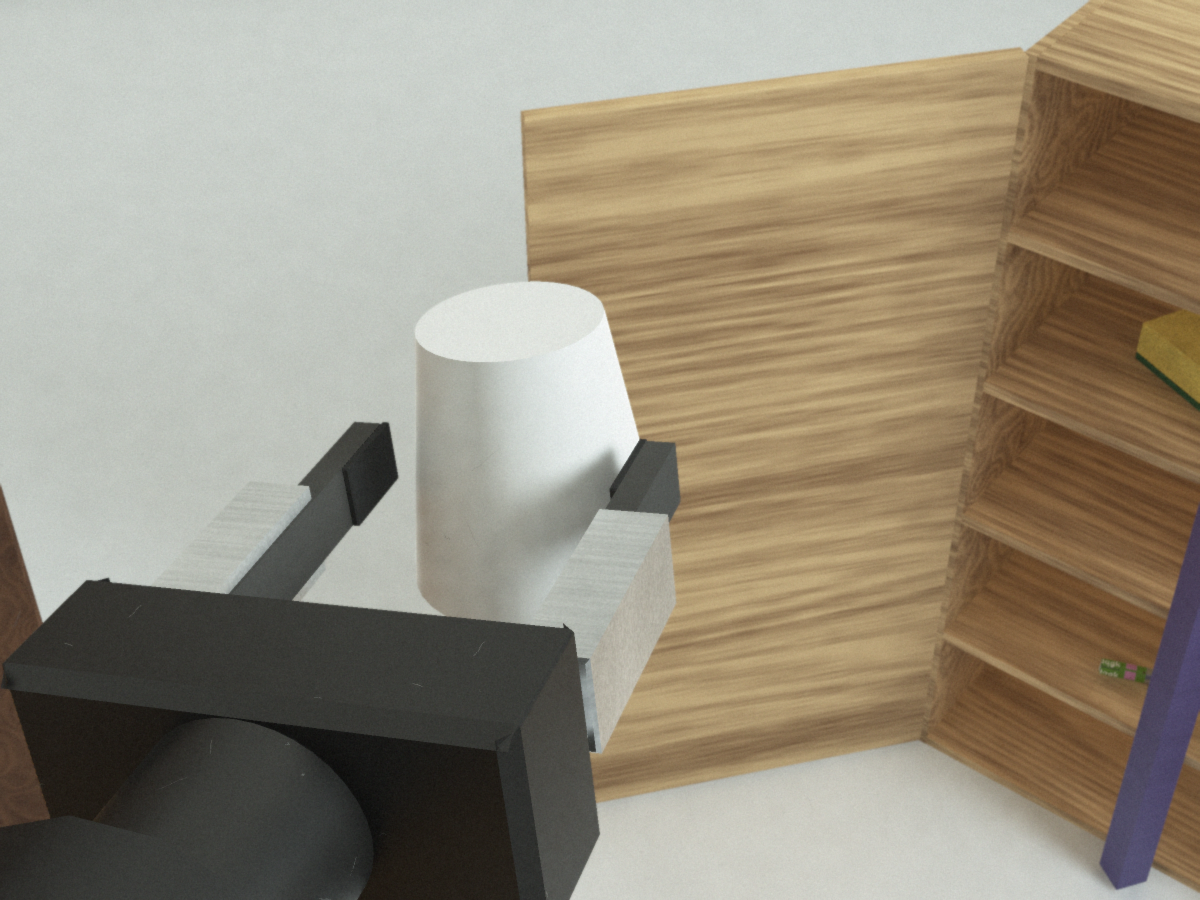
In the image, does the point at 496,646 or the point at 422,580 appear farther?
the point at 422,580

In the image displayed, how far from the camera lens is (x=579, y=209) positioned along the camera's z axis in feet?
4.17

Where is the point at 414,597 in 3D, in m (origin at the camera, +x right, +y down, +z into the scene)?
(-0.199, 0.159, 1.920)

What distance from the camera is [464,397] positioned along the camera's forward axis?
494 mm

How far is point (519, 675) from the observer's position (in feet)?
1.23

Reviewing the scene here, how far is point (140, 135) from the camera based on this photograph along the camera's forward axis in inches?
105.09

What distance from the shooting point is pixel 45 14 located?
2.97m

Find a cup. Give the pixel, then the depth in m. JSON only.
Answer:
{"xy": [512, 443], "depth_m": 0.496}

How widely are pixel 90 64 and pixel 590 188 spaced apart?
1823 millimetres

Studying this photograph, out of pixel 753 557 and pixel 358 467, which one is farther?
pixel 753 557

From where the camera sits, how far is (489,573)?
0.51m

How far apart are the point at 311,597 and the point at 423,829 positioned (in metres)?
1.57

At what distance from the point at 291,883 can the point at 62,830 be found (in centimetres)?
4.8

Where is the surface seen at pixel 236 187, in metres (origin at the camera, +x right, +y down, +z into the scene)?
(-0.520, -0.376, 2.555)

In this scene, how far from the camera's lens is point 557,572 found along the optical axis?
0.51 meters

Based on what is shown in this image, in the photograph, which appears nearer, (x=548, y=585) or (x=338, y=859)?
(x=338, y=859)

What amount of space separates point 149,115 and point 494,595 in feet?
7.75

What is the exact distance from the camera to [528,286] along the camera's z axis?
0.53 m
